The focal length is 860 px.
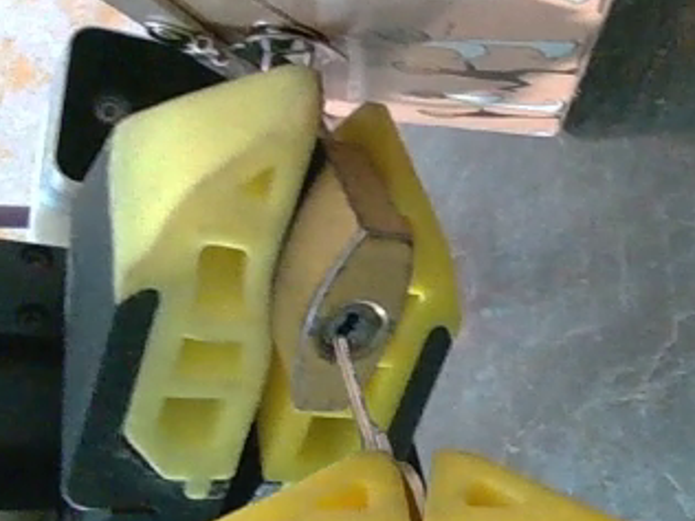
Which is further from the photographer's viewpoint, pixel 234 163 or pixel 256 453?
pixel 256 453

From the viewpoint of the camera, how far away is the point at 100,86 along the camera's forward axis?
0.206 m

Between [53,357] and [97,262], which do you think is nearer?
[97,262]

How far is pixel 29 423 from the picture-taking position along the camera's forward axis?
163 millimetres

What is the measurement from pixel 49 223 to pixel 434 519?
0.148 meters

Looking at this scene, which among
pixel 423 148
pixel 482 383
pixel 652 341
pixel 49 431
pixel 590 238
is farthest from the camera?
pixel 423 148

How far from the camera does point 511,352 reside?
0.938 feet

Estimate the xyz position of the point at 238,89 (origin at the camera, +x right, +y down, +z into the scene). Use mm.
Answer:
(-16, -25, 127)

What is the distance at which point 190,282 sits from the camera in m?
0.122

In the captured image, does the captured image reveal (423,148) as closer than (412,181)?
No

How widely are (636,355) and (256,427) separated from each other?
105 mm

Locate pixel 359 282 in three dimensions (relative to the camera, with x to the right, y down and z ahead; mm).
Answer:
(2, 3, 120)

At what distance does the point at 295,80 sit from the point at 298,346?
3.8 centimetres

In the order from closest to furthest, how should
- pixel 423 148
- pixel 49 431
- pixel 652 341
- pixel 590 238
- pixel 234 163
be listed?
1. pixel 234 163
2. pixel 49 431
3. pixel 652 341
4. pixel 590 238
5. pixel 423 148

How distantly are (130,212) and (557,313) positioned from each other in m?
0.161

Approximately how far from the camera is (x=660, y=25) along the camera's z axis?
8.15 inches

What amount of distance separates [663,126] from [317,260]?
0.120 meters

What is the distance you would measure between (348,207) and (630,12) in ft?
0.475

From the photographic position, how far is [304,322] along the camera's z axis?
0.400 ft

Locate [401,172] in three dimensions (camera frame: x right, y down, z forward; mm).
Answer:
(8, -13, 126)

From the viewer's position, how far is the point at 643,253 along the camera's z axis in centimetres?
20.6

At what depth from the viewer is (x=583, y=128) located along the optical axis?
0.807 ft

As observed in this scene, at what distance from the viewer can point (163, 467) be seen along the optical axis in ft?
0.443
